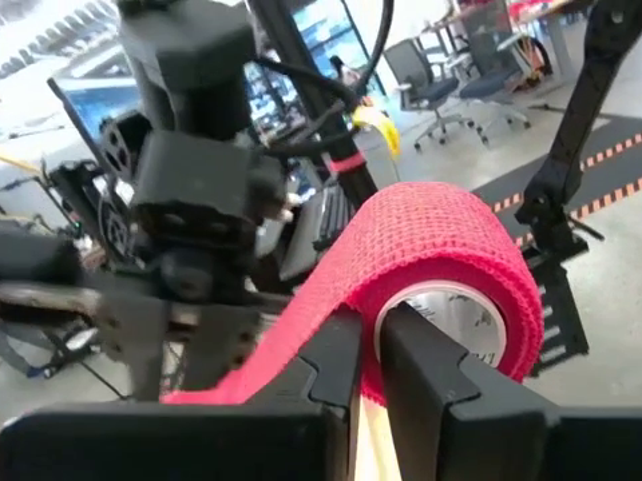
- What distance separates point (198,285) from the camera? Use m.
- 0.20 meters
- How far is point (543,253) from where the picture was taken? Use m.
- 0.70 meters
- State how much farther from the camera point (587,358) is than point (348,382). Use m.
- 1.47 meters
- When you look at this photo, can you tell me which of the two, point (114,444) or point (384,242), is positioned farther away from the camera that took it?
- point (384,242)
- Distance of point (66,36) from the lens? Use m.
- 3.93 meters
